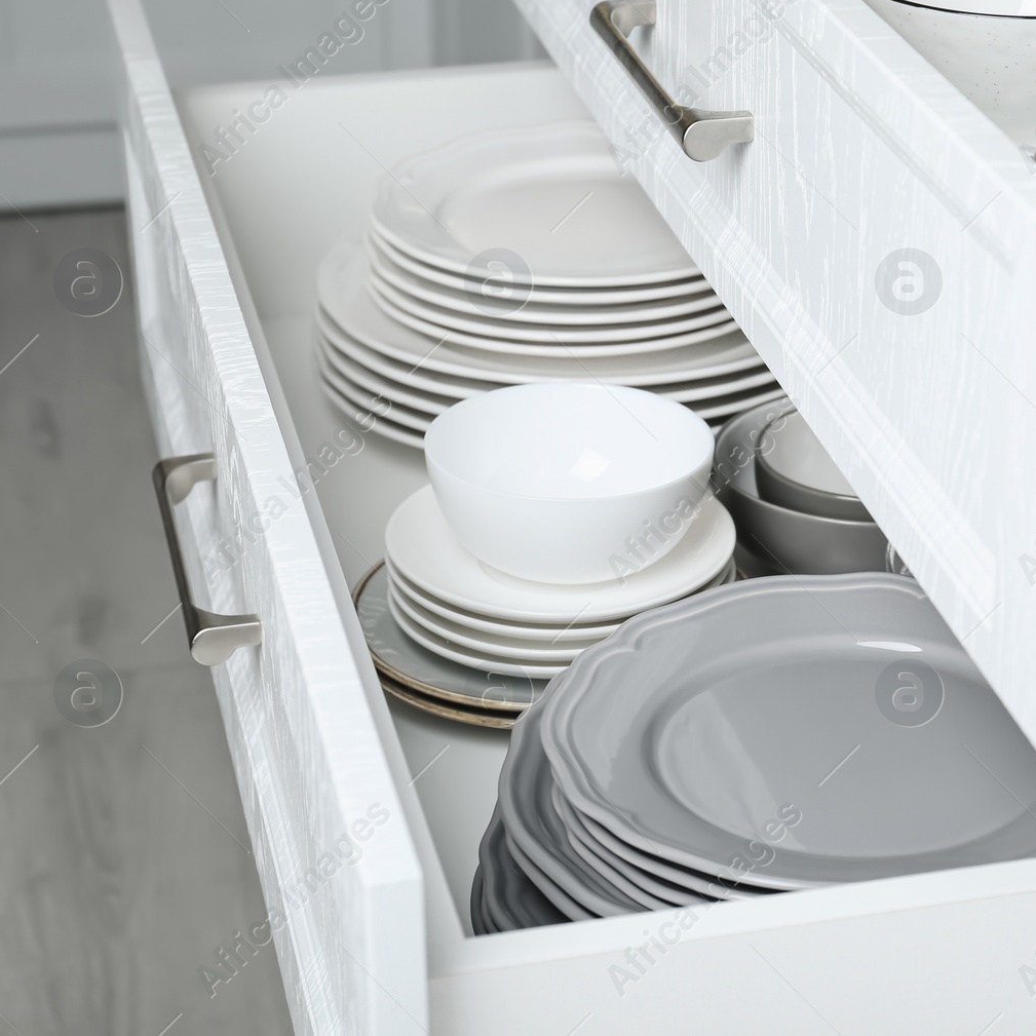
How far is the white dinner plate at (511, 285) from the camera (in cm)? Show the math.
Edges: (377, 248), (712, 292)
True span ≈ 17.4 cm
Apparent span = √((712 − 377)² + (292 − 248)²) = 338 px
Focal length ≈ 3860 px
Depth = focal length × true span / apparent span = 3860 × 17.4 / 338 = 198.7 cm
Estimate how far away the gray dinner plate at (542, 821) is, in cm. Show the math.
Edges: (523, 714), (628, 914)
True span ≈ 9.7 cm
Apparent span = √((628 − 523)² + (914 − 714)²) = 226 px
Depth = focal length × true span / apparent span = 3860 × 9.7 / 226 = 165.7 cm
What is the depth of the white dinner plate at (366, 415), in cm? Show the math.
Edges: (321, 386), (422, 448)
True span ≈ 6.2 cm
Apparent span = √((422 − 321)² + (448 − 386)²) = 119 px
Depth = focal length × true span / apparent span = 3860 × 6.2 / 119 = 201.1 cm
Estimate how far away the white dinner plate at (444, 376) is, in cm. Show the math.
Edges: (318, 365), (782, 394)
True span ≈ 24.3 cm
Apparent span = √((782 − 318)² + (394 − 365)²) = 465 px
Depth = focal length × true span / apparent span = 3860 × 24.3 / 465 = 201.7 cm
